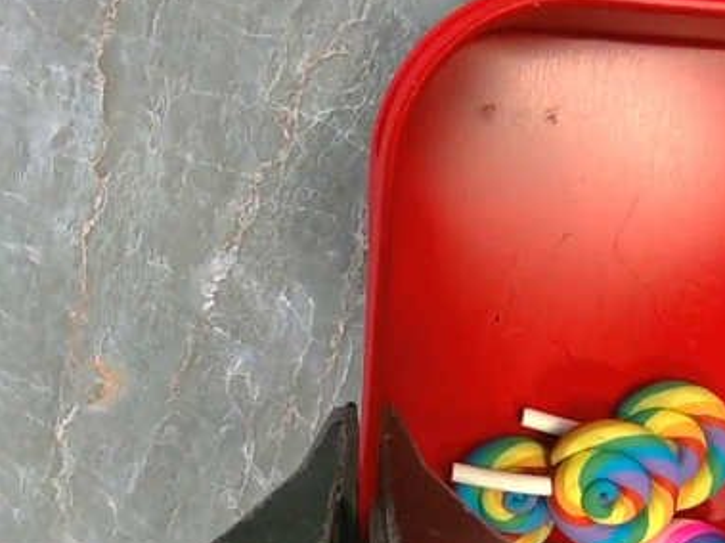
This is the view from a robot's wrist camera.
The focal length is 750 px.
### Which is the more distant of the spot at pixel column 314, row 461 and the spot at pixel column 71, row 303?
the spot at pixel column 71, row 303

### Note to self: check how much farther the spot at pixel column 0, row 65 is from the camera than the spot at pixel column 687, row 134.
~3.8 inches

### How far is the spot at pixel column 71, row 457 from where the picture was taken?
~10.3 inches

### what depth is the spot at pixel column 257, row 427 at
~9.1 inches

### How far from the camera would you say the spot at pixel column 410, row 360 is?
~5.9 inches

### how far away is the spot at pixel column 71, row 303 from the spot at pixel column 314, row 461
~6.4 inches

